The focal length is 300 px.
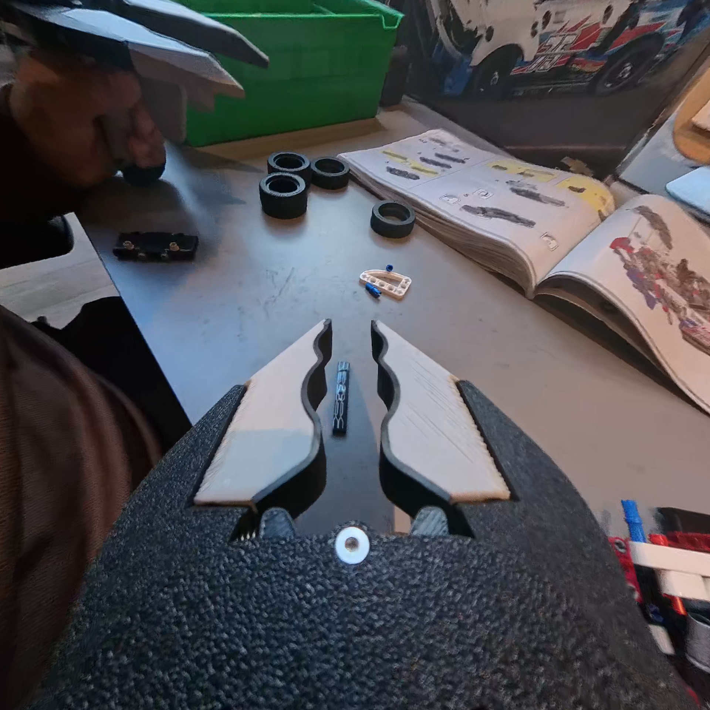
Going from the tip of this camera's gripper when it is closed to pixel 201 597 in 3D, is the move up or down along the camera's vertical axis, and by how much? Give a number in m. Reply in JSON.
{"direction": "down", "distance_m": 0.051}

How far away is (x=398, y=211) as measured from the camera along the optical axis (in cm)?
29.9

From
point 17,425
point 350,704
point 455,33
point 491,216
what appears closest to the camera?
point 350,704

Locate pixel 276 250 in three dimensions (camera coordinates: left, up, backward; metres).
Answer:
(0.068, 0.090, -0.258)

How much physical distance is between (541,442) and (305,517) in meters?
0.149

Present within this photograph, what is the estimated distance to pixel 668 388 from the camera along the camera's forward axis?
22.0cm

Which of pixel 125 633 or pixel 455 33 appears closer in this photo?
pixel 125 633

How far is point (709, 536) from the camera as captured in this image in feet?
0.471

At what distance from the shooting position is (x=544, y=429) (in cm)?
19.2

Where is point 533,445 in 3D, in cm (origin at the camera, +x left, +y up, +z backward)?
(-4.6, -2.3, -7.6)

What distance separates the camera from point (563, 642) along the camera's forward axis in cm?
4.1

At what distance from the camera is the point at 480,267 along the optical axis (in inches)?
10.79

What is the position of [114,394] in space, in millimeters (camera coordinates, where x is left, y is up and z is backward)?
(181, -29, -224)

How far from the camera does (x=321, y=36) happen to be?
0.318m

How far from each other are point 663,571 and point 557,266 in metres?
0.216

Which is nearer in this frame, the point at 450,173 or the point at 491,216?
the point at 491,216

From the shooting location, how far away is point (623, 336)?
0.731ft

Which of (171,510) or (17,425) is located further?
(17,425)

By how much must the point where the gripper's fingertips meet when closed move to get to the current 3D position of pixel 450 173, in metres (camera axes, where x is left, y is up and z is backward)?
(-0.108, 0.191, -0.183)

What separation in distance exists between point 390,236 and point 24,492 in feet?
0.980

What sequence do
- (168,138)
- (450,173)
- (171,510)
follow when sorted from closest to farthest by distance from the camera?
(171,510), (168,138), (450,173)

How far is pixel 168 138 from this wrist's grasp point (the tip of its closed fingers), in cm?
22.3

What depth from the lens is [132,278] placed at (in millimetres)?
223

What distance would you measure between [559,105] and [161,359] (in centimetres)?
50.0

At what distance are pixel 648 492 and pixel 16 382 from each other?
1.230ft

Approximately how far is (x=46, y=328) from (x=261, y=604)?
1.254ft

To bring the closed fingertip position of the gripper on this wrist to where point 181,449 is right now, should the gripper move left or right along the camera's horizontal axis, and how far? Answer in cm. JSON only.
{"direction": "left", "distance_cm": 4.2}
